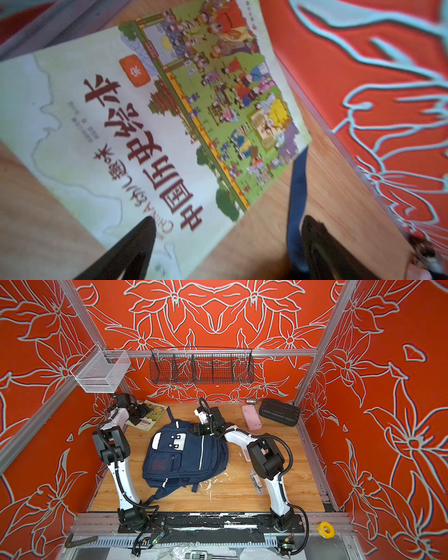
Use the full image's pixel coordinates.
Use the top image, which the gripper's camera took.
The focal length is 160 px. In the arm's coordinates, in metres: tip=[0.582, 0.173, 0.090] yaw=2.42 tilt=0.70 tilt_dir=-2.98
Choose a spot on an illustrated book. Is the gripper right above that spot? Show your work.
Illustrated book: pixel (145, 121)
Spot straight below the gripper: (194, 196)
Error right in the picture ≈ -0.042 m
Error up in the picture ≈ 0.063 m
Picture right, in the arm's axes = (cos(yaw), sin(yaw)) = (cos(2.42), sin(2.42)) = (-0.751, 0.661)
Picture up, in the arm's axes = (-sin(yaw), cos(yaw)) = (-0.661, -0.751)
Move = error right * picture right + error up * picture up = -0.042 * (-0.751, 0.661) + 0.063 * (-0.661, -0.751) = (-0.010, -0.075) m
New position = tip + move = (0.582, 0.173) + (-0.010, -0.075) = (0.572, 0.098) m
Distance to move = sqrt((-0.010)^2 + (-0.075)^2) = 0.076 m
Lined up (within 0.02 m)? 0.076 >= 0.02, so no
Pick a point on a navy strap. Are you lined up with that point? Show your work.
Navy strap: pixel (297, 194)
Spot straight below the gripper: (194, 196)
Error right in the picture ≈ 0.146 m
Error up in the picture ≈ -0.018 m
Picture right, in the arm's axes = (cos(yaw), sin(yaw)) = (cos(2.42), sin(2.42)) = (-0.751, 0.661)
Picture up, in the arm's axes = (-sin(yaw), cos(yaw)) = (-0.661, -0.751)
Move = error right * picture right + error up * picture up = 0.146 * (-0.751, 0.661) + (-0.018) * (-0.661, -0.751) = (-0.098, 0.110) m
New position = tip + move = (0.582, 0.173) + (-0.098, 0.110) = (0.484, 0.283) m
Distance to move = sqrt((-0.098)^2 + 0.110^2) = 0.147 m
Lined up (within 0.02 m)? 0.147 >= 0.02, so no
